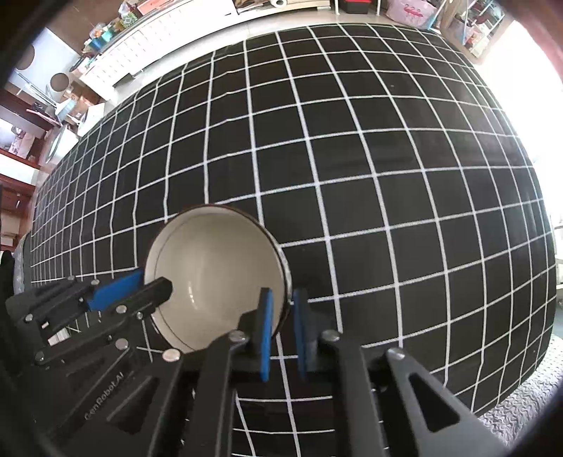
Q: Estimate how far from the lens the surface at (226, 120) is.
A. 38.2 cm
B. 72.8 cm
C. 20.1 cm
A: C. 20.1 cm
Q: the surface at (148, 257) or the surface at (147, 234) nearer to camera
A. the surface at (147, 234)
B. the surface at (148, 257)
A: B. the surface at (148, 257)
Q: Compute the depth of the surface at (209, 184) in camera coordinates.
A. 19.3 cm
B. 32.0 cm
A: A. 19.3 cm
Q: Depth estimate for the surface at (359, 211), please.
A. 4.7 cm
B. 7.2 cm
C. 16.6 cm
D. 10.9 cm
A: C. 16.6 cm
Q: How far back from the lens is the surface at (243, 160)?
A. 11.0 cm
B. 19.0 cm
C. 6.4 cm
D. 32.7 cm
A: B. 19.0 cm
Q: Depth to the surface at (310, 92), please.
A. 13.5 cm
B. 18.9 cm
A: B. 18.9 cm
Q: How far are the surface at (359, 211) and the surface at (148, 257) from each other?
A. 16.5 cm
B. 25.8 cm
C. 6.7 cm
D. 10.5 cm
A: A. 16.5 cm
